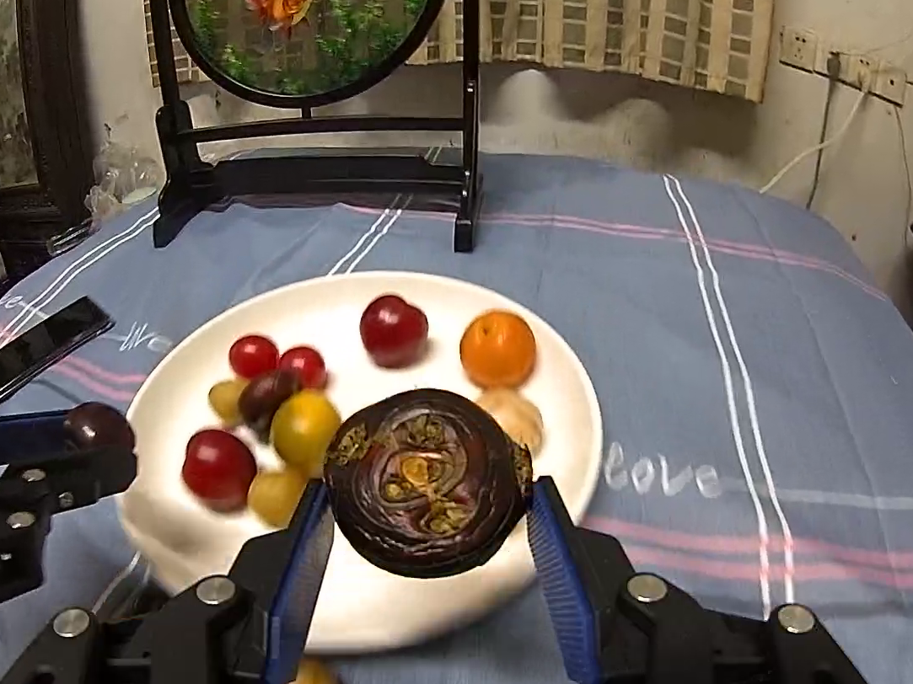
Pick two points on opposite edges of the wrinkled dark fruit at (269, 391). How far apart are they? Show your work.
Physical size ≈ 3.5 cm
Endpoints: (248, 426), (283, 369)
Size in pixels = sqrt((283 - 248)^2 + (426 - 369)^2) = 67 px
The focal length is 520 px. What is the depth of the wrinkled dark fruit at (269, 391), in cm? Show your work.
Depth = focal length * physical size / size in pixels = 520 * 3.5 / 67 = 27.2 cm
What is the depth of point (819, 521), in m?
0.206
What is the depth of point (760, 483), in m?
0.232
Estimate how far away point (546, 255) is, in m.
0.431
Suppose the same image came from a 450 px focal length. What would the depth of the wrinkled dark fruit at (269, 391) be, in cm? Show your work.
Depth = focal length * physical size / size in pixels = 450 * 3.5 / 67 = 23.5 cm
